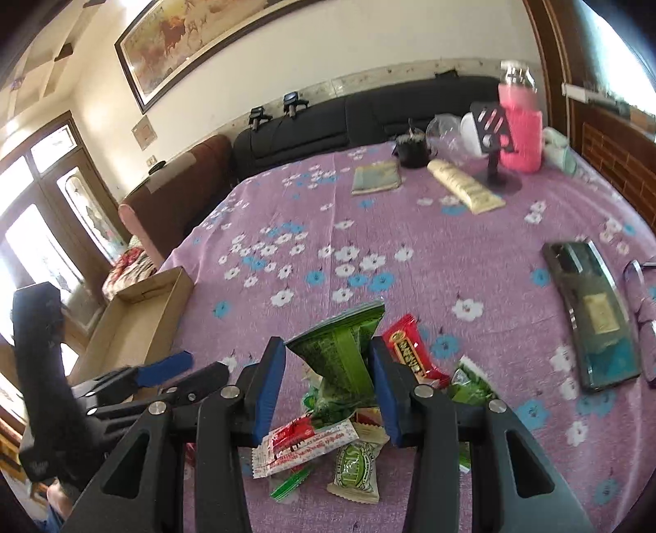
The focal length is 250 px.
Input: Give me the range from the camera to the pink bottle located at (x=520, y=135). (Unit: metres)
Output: I'd estimate 0.245 metres.
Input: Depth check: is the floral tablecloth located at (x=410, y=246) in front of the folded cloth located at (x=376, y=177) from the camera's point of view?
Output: yes
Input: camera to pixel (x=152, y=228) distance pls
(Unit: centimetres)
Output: 113.0 centimetres from the camera.
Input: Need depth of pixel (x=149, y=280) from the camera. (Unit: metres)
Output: The depth is 0.354 metres.
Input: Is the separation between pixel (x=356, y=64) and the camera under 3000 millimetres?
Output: yes
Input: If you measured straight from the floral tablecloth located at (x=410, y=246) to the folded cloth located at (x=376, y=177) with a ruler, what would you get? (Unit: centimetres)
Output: approx 19.9 centimetres
